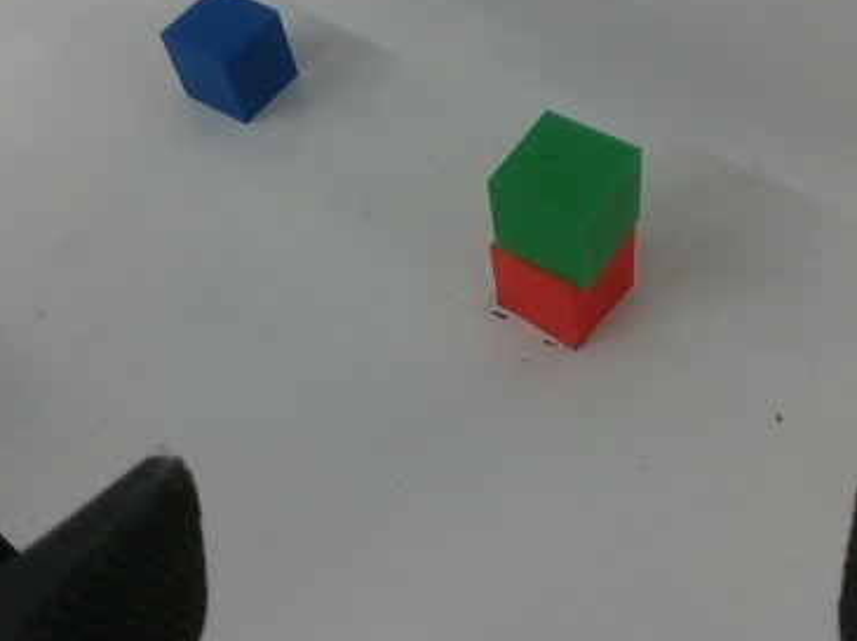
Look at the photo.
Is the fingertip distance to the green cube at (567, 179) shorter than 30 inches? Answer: yes
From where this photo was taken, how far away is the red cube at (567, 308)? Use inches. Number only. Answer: 19.7
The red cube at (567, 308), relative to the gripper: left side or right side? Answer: right
